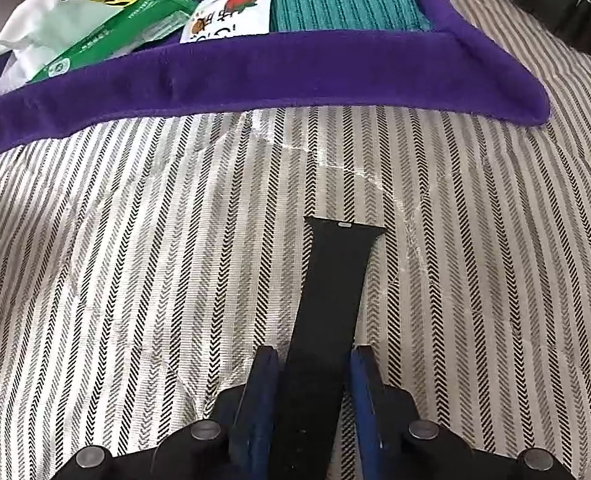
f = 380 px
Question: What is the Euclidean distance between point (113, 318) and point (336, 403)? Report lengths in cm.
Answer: 9.3 cm

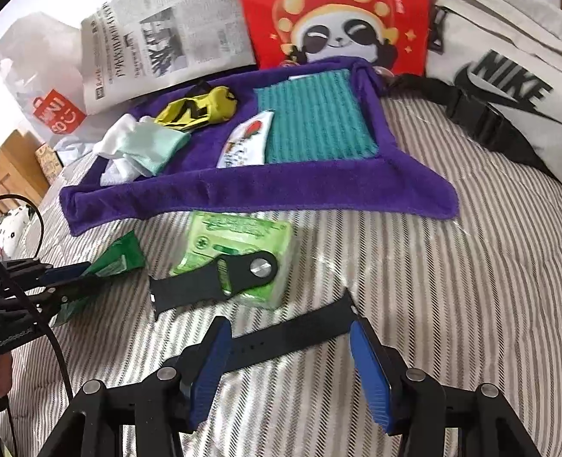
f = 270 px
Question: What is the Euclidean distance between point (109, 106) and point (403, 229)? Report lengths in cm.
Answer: 42.2 cm

